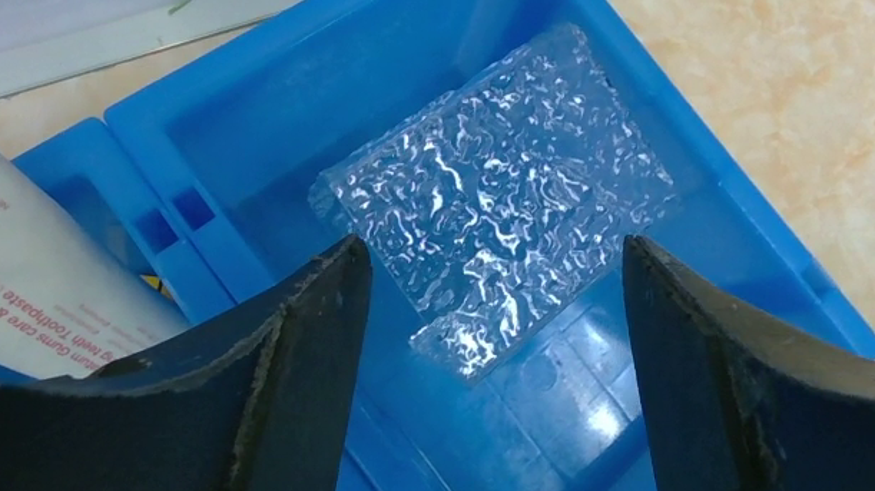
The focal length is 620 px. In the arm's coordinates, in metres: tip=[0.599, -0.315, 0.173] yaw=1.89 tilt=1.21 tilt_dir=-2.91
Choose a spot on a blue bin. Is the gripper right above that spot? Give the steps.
Blue bin: at (513, 444)
Going straight down, the gripper lands at: (470, 276)
Gap right in the image ~ 0.038 m
Gap up in the image ~ -0.057 m
Image right, in the arm's axes = (cos(yaw), sin(yaw)) = (cos(1.89), sin(1.89)) = (-0.314, 0.949)
Image up, in the arm's axes = (-sin(yaw), cos(yaw)) = (-0.949, -0.314)
Move = gap right * image right + gap up * image up = 0.038 * (-0.314, 0.949) + (-0.057) * (-0.949, -0.314) = (0.042, 0.054) m
Target = tip + move = (0.599, -0.315) + (0.042, 0.054) = (0.641, -0.261) m
Length of the move = sqrt(0.042**2 + 0.054**2) = 0.068 m
Lined up (within 0.02 m)? 0.068 >= 0.02, so no
